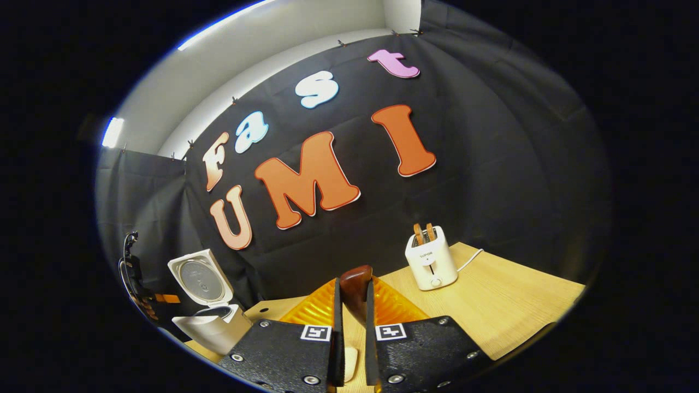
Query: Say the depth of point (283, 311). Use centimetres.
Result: 59.9 cm
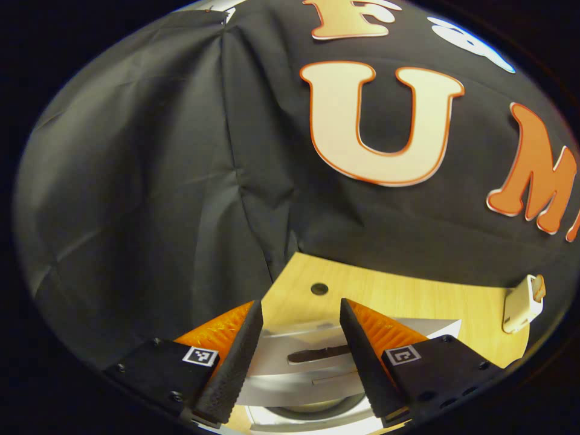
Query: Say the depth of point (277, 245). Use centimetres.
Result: 70.5 cm
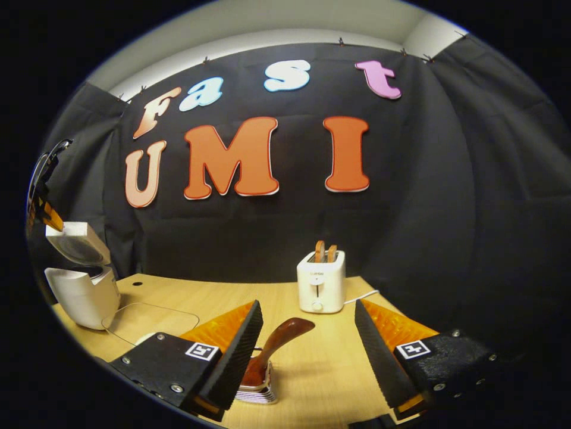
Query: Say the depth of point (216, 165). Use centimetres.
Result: 61.5 cm
